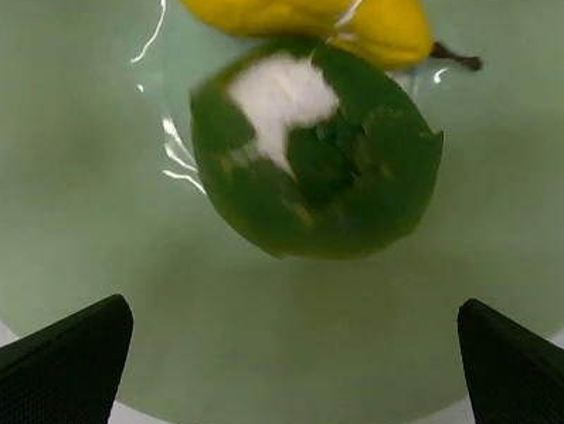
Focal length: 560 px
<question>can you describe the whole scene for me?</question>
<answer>a pale green, shiny dish fills most of the view, holding a rounded dark green item with a whitish patch and a smooth yellow item with a brown stem. two black gripper fingers poke in from the lower corners, and a bit of white surface shows past the dish's edge.</answer>
<question>Can you tell if the spot at (x=142, y=260) is more than 46 centimetres away from the camera? Return a boolean.</question>
<answer>False</answer>
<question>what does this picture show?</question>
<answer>it's a close view from a gripper looking down at a dark green rounded item and a yellow stemmed item in a pale green dish.</answer>
<question>Kindly provide the distance between the dark green fruit near (x=316, y=169) and the spot at (x=408, y=126). Roughly is fine. Say it as you would aloud.</question>
<answer>Three centimetres.</answer>
<question>I want to know how far the spot at (x=354, y=44) is from the camera. Roughly is fine. Say it as you would aloud.</question>
<answer>Seventeen centimetres.</answer>
<question>Can you tell how far the dark green fruit near (x=316, y=169) is from the camera? Roughly is fine. Say it as you would aloud.</question>
<answer>Sixteen centimetres.</answer>
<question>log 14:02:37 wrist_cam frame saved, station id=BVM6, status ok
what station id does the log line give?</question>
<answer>BVM6</answer>
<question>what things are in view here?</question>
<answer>a pale green dish, a dark green rounded item, a yellow item with a brown stem, and two black gripper fingers.</answer>
